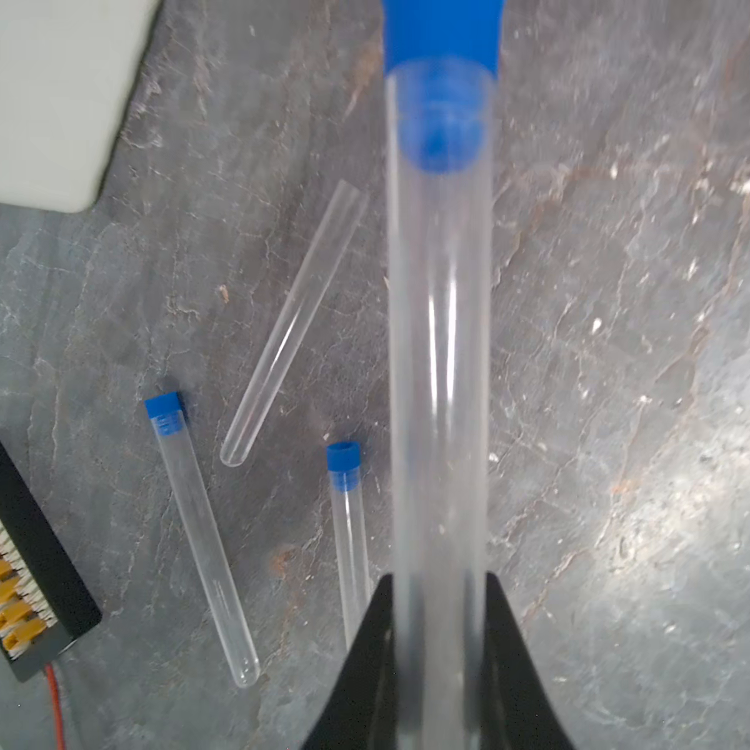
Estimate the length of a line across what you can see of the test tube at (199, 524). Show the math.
Actual span ≈ 16.5 cm
Edges: (160, 396), (248, 685)
Span in the image = √((248 − 160)² + (685 − 396)²) = 302 px
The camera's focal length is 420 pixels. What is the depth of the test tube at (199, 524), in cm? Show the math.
Distance = focal length × actual span ÷ span in the image = 420 × 16.5 ÷ 302 = 22.9 cm
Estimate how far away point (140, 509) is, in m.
0.254
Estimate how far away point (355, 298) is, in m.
0.204
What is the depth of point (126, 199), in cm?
23.4
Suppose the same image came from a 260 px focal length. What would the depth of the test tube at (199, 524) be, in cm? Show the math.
Distance = focal length × actual span ÷ span in the image = 260 × 16.5 ÷ 302 = 14.2 cm
